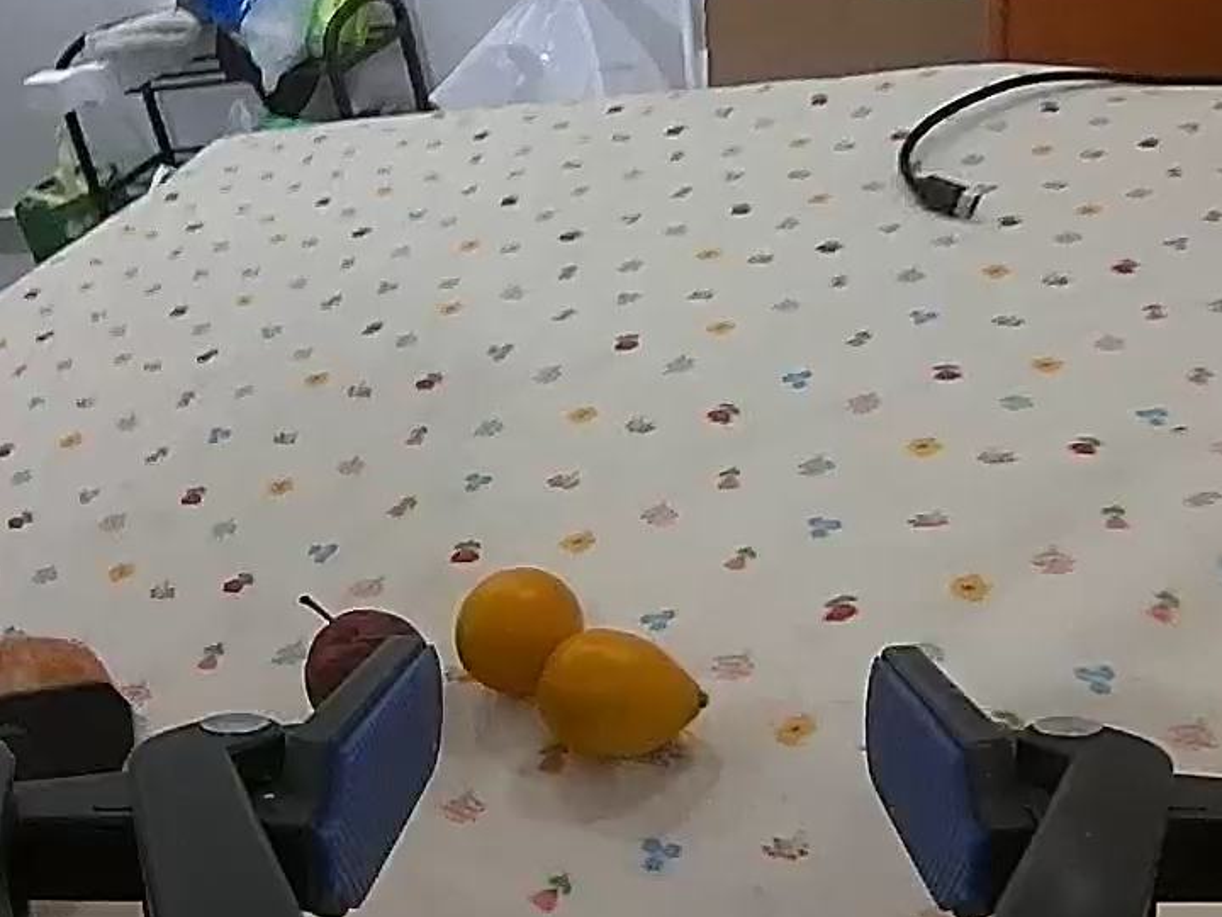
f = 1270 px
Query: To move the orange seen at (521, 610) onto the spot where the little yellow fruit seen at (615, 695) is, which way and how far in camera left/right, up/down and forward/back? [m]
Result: 0.018 metres right, 0.011 metres down, 0.018 metres back.
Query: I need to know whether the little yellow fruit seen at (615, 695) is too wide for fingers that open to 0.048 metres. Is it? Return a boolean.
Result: False
